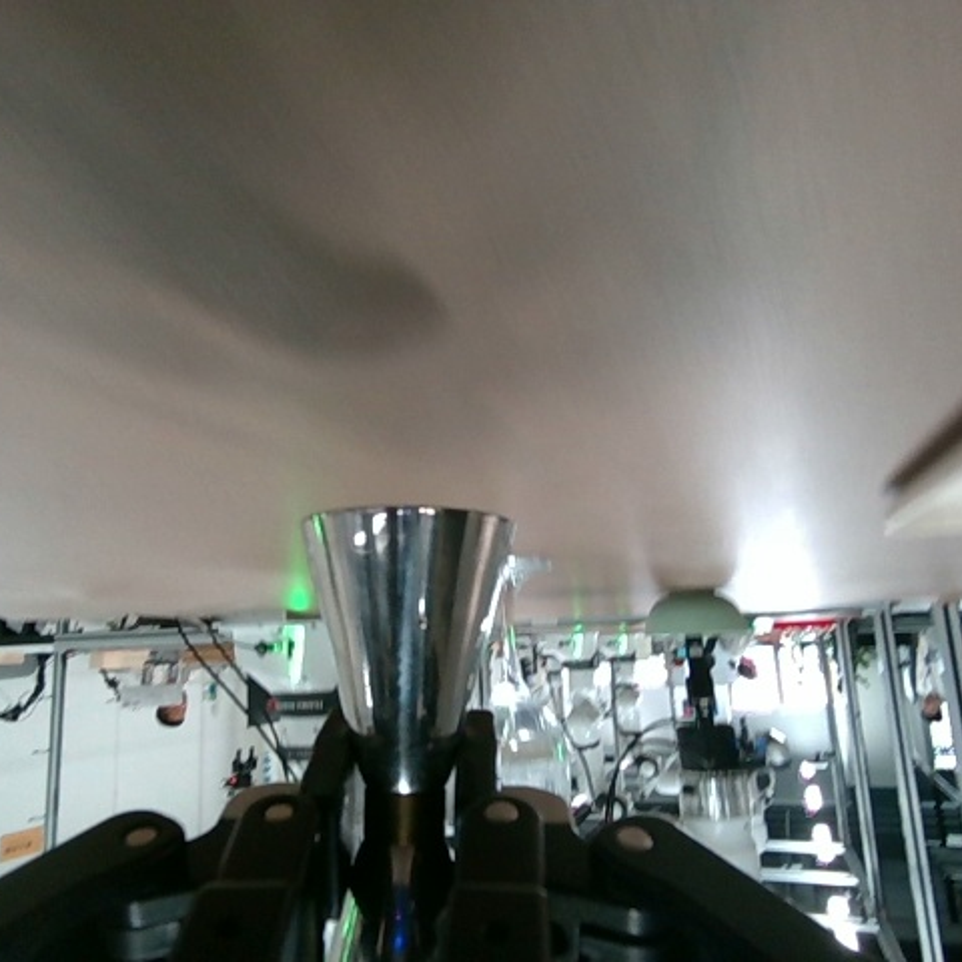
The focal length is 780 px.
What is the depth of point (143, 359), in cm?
15.7
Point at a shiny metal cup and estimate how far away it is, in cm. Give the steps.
Pixel: (407, 580)
Opposite edges: (407, 508), (407, 794)
Span in the image = 794 - 508 = 286 px
Physical span ~ 5.0 cm
Depth = focal length * physical span / span in the image = 780 * 5.0 / 286 = 13.6 cm
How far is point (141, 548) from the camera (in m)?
0.413
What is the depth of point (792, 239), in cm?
11.9
